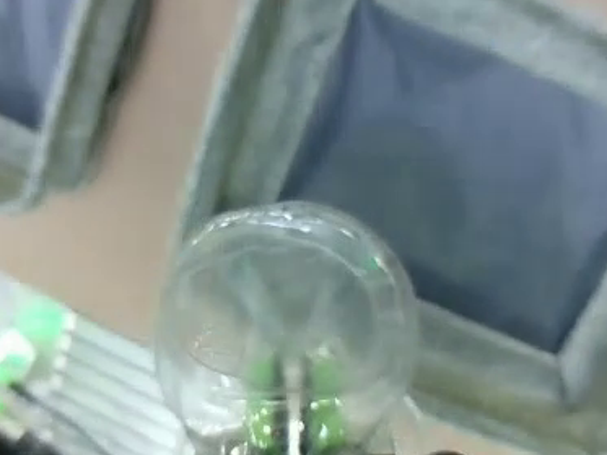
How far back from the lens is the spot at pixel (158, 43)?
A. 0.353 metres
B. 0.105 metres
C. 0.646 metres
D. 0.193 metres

A.

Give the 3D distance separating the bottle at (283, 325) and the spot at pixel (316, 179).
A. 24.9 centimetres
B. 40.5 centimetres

A.

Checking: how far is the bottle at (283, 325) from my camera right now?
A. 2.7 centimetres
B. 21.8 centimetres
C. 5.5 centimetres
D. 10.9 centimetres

D.

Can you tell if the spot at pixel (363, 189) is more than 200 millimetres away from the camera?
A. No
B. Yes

B.

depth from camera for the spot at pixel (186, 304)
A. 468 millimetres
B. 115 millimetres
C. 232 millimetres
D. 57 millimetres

B.

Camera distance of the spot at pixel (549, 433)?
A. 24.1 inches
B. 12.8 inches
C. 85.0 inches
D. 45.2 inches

B.

